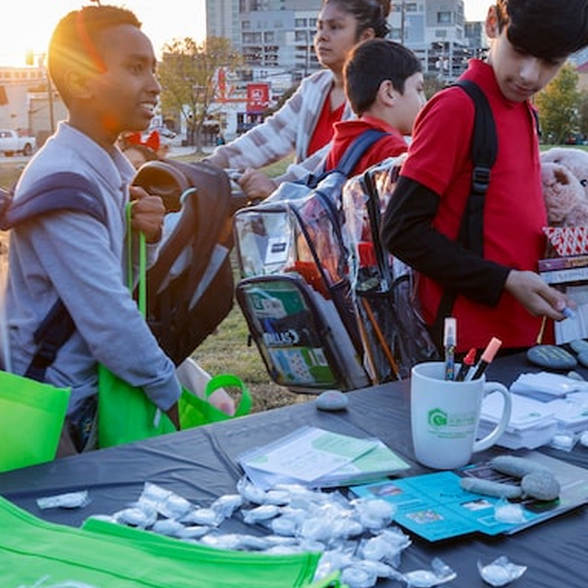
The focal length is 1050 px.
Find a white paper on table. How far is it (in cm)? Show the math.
Pixel: (307, 454)
Edge pixels: (240, 462), (377, 444)
Span in pixels = sqrt((377 - 240)^2 + (462 - 444)^2) = 138 px
Actual span ≈ 15.0 cm
Depth = focal length * actual span / span in pixels = 1050 * 15.0 / 138 = 114.1 cm
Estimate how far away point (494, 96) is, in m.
1.701
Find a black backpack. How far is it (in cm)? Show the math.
Pixel: (302, 282)
Edge pixels: (302, 393), (308, 177)
Span in pixels = sqrt((308 - 302)^2 + (393 - 177)^2) = 216 px
Actual span ≈ 40.6 cm
Depth = focal length * actual span / span in pixels = 1050 * 40.6 / 216 = 197.4 cm
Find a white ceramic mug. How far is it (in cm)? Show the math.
Pixel: (450, 416)
Edge pixels: (436, 362), (462, 465)
Span in pixels = sqrt((462 - 436)^2 + (465 - 362)^2) = 106 px
Actual span ≈ 11.2 cm
Depth = focal length * actual span / span in pixels = 1050 * 11.2 / 106 = 110.9 cm
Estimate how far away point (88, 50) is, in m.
1.677
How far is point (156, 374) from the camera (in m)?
1.505
